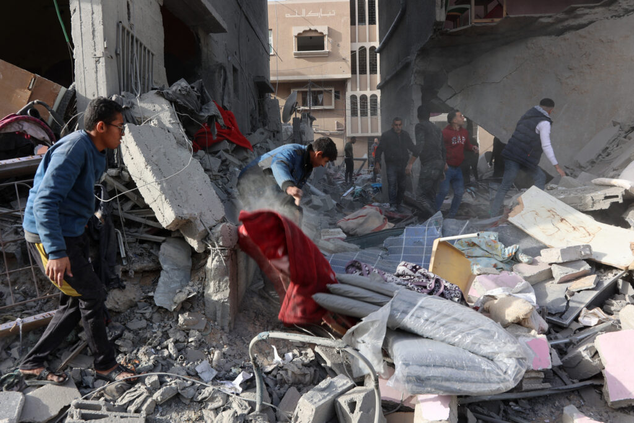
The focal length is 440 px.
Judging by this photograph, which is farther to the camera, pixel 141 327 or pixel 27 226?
pixel 141 327

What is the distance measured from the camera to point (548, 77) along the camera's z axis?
868cm

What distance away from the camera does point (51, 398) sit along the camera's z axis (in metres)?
2.40

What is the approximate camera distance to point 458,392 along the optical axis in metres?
2.29

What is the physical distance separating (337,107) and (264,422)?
1030 inches

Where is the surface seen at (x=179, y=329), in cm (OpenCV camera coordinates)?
(-91, 78, 290)

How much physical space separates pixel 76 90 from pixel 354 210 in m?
5.59

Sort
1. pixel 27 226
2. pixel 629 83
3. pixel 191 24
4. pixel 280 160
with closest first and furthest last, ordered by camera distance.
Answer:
pixel 27 226
pixel 280 160
pixel 191 24
pixel 629 83

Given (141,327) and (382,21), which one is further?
(382,21)

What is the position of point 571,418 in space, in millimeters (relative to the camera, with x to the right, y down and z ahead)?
(1492, 1214, 2568)

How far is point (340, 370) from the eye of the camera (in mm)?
2818

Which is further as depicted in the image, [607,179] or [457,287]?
[607,179]

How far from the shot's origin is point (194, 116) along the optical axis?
16.1 feet

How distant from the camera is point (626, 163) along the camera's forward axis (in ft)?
20.3

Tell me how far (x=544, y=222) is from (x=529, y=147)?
1309 mm

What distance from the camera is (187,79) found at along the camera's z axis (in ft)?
24.2

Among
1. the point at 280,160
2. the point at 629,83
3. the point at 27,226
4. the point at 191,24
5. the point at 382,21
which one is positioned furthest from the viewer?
the point at 382,21

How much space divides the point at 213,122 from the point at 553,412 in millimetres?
4372

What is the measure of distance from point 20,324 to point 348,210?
6.42m

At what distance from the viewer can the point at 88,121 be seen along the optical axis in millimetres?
2408

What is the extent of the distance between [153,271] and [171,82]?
5.26 metres

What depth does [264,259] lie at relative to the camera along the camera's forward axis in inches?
125

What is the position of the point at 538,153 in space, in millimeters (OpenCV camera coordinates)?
(2996, -779, 5922)
